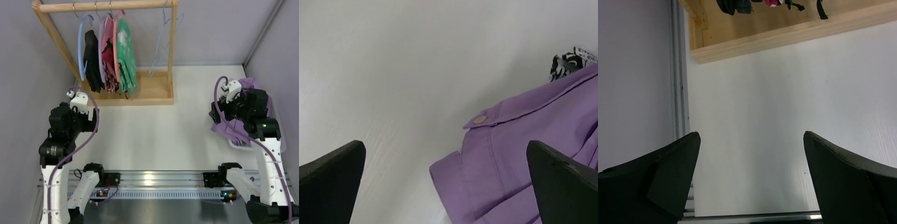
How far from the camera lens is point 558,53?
1.424 ft

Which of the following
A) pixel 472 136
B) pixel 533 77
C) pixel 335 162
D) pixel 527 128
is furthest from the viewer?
pixel 533 77

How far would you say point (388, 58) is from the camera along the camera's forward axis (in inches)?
16.35

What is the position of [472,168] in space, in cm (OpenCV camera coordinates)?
(2.5, 5.6, 27.9)

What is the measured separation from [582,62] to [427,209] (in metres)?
0.277

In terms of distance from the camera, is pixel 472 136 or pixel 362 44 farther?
pixel 362 44

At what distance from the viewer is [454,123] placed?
16.17 inches

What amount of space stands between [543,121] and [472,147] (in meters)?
0.076

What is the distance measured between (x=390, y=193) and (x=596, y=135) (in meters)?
0.278

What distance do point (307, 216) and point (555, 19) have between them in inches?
17.79

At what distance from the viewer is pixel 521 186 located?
25.7 cm

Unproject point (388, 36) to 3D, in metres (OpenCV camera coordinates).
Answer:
(-0.090, -0.115, 0.419)

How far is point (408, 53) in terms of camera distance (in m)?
0.418

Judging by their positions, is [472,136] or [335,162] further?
[472,136]

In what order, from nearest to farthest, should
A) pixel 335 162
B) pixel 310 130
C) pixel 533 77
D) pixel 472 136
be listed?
1. pixel 335 162
2. pixel 472 136
3. pixel 310 130
4. pixel 533 77

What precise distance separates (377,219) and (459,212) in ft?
0.529

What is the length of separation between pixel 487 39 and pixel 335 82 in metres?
0.238

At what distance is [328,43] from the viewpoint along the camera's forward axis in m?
0.412

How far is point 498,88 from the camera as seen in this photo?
421mm

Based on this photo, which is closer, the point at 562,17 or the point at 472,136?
the point at 472,136

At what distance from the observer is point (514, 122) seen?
274 millimetres

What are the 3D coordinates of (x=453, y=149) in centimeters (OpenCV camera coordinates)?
(0.8, 5.5, 40.7)

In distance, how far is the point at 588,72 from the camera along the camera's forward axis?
0.267 meters
